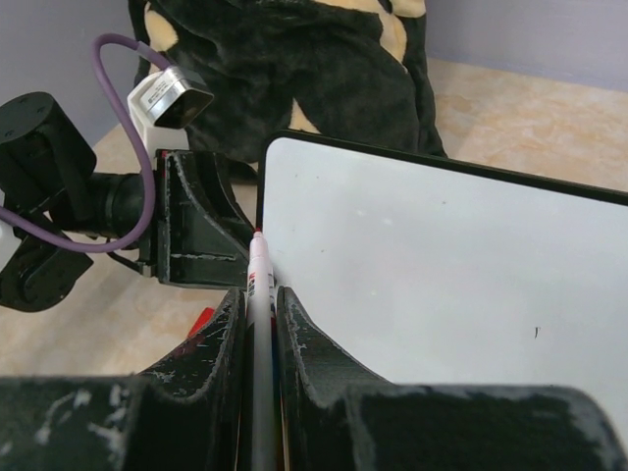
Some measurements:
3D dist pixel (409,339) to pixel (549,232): 10.9 centimetres
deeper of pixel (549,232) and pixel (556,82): pixel (556,82)
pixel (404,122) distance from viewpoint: 44.1 centimetres
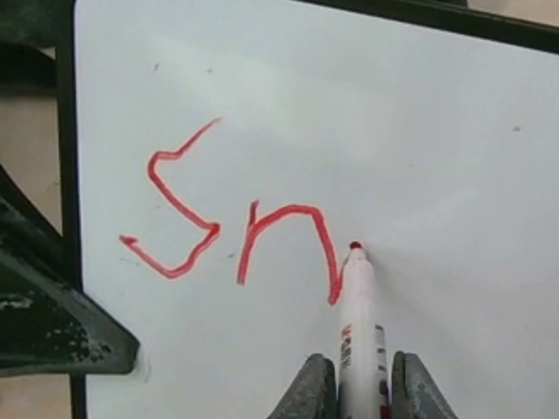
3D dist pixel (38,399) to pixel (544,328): 24.1 centimetres
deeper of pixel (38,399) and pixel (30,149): pixel (30,149)
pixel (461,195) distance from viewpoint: 18.7 centimetres
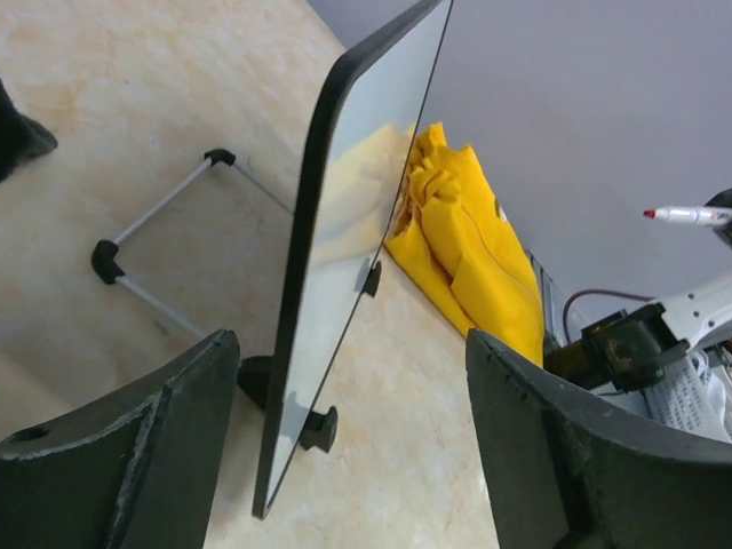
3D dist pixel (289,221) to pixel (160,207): 12.0 centimetres
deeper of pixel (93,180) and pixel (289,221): pixel (289,221)
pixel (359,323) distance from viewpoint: 41.0 centimetres
